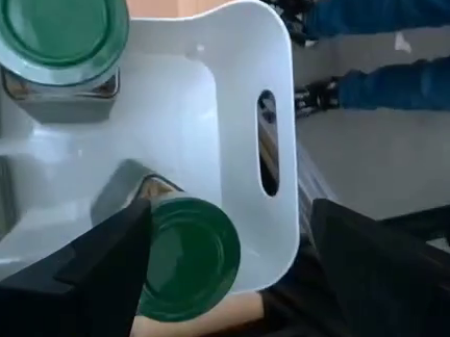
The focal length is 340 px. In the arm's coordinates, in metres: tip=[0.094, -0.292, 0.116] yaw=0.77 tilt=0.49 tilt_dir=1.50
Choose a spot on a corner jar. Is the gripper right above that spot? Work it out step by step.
Corner jar: at (188, 258)
Where the gripper would land: (145, 182)
Error right in the image ≈ -0.011 m, ignoring height (the point only appears right of the landing spot because of the viewpoint)
Error up in the image ≈ -0.016 m
Image right, in the arm's axes = (cos(yaw), sin(yaw)) = (cos(0.77), sin(0.77)) = (0.718, 0.696)
Image up, in the arm's axes = (-sin(yaw), cos(yaw)) = (-0.696, 0.718)
Move = error right · image right + error up · image up = -0.011 · (0.718, 0.696) + (-0.016) · (-0.696, 0.718) = (0.003, -0.019) m
Goal = tip + move = (0.094, -0.292) + (0.003, -0.019) = (0.097, -0.311) m
Length of the move = √(0.003² + (-0.019)²) = 0.019 m
Lined up (within 0.02 m)? 0.019 < 0.02, so yes
